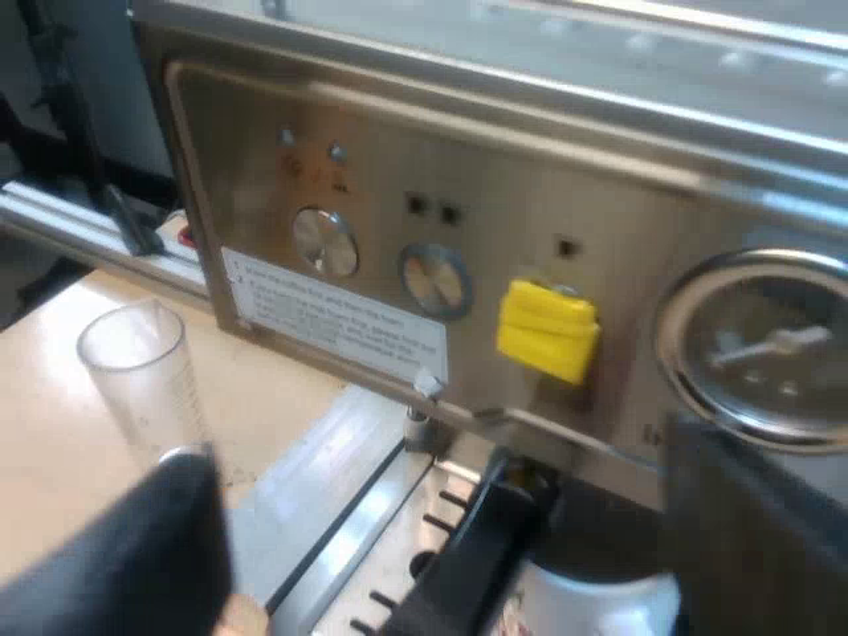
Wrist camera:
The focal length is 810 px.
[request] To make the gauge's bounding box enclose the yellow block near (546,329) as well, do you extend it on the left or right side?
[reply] left
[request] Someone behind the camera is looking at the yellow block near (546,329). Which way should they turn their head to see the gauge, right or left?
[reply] right
